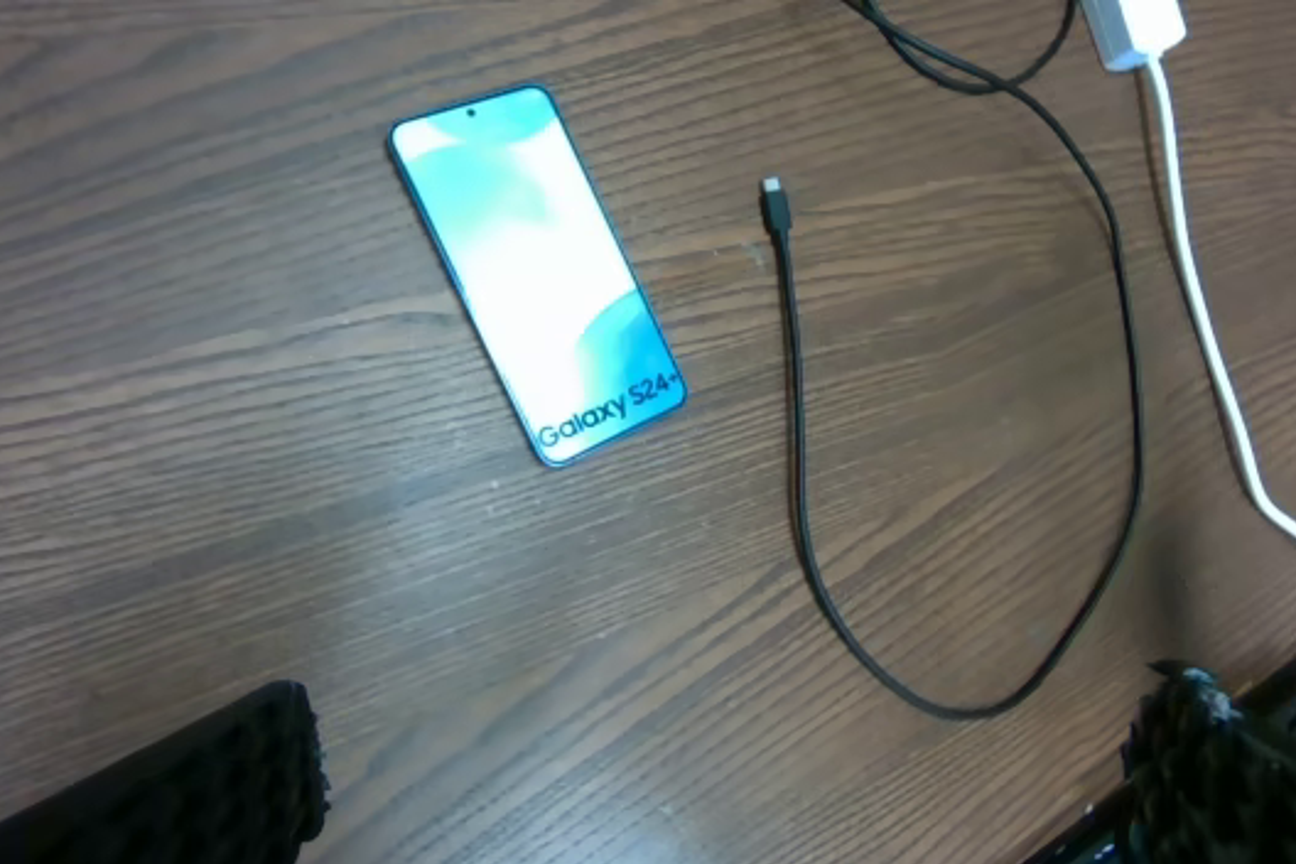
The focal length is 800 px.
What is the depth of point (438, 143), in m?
0.332
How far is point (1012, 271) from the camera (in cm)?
46.7
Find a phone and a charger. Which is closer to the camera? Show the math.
Phone: pixel (551, 293), depth ≈ 34.6 cm
Charger: pixel (1140, 38), depth ≈ 49.8 cm
Comparison: 34.6 < 49.8
Closer to the camera: phone
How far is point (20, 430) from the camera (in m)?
0.272
